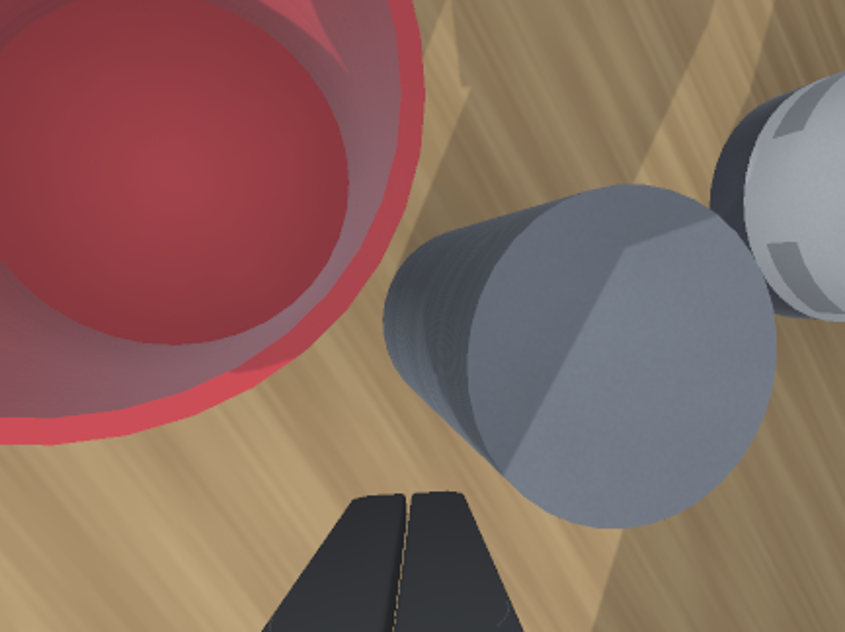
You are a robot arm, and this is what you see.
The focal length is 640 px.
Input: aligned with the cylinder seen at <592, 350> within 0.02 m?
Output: No
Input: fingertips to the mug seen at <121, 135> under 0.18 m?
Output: Yes
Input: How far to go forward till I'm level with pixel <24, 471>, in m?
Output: Around 0.051 m
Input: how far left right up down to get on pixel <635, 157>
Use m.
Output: Right: 0.056 m, then up: 0.037 m
